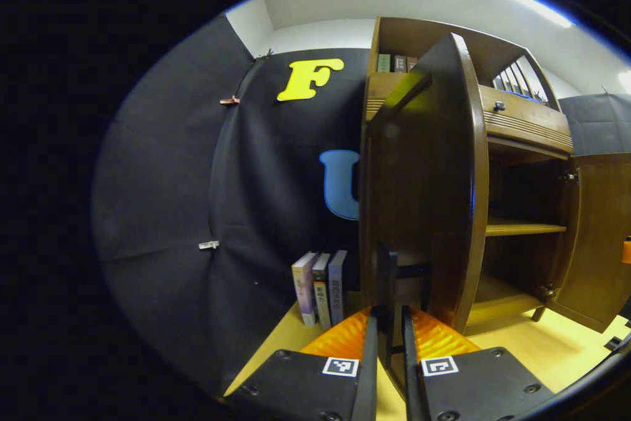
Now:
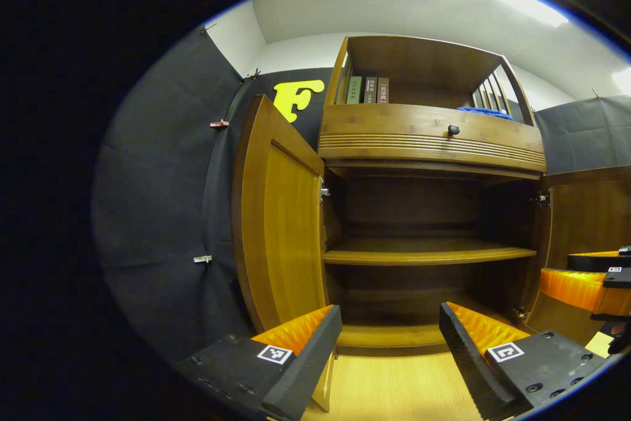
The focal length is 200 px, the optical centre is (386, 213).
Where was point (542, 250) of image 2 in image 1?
[572, 226]
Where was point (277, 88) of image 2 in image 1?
[293, 66]
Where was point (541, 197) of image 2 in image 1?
[570, 175]
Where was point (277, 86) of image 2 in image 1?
[293, 64]
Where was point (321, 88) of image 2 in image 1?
[340, 66]
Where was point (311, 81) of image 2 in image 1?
[329, 59]
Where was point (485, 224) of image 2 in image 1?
[509, 204]
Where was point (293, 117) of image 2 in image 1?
[311, 92]
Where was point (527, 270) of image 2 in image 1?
[556, 247]
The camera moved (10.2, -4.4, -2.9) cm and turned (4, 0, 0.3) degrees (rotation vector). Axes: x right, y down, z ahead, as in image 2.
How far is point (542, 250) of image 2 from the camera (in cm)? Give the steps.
Same point in image 1: (572, 226)
Lens distortion: too large to triangulate
Depth by eye ~ 39.3 cm
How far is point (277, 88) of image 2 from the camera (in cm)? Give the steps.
Same point in image 1: (293, 66)
Lens distortion: too large to triangulate
Depth by eye ~ 73.9 cm
